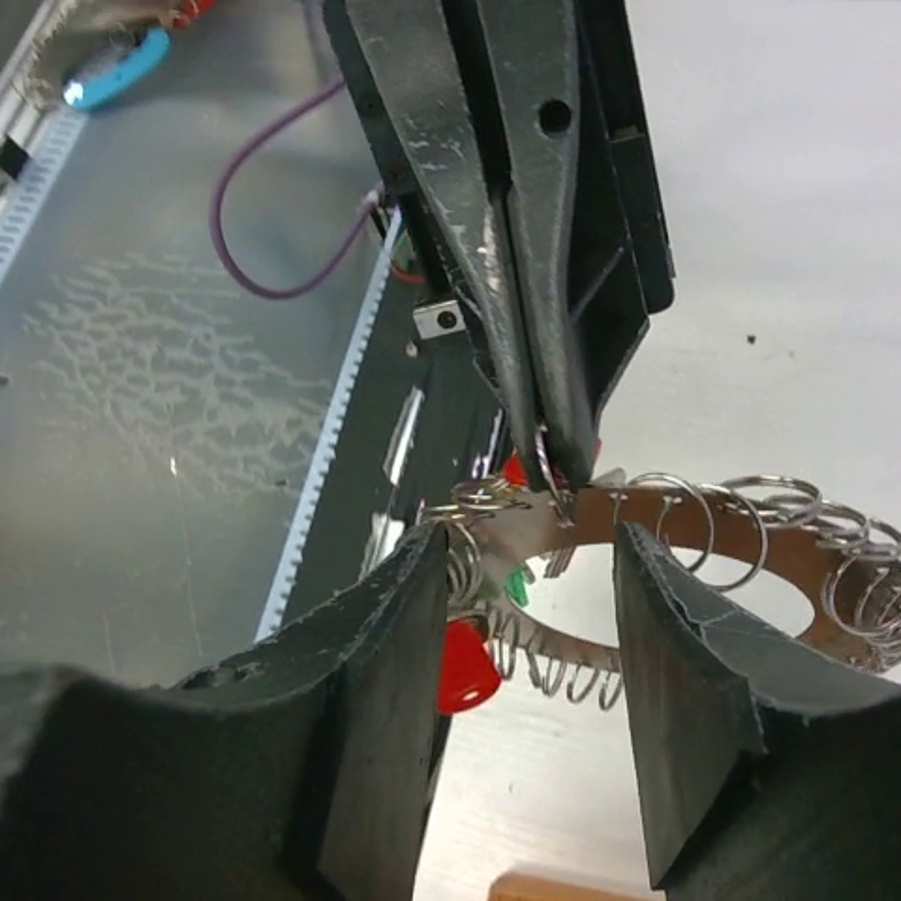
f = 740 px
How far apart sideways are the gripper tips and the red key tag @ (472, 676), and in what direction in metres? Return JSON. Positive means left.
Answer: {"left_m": 0.017}
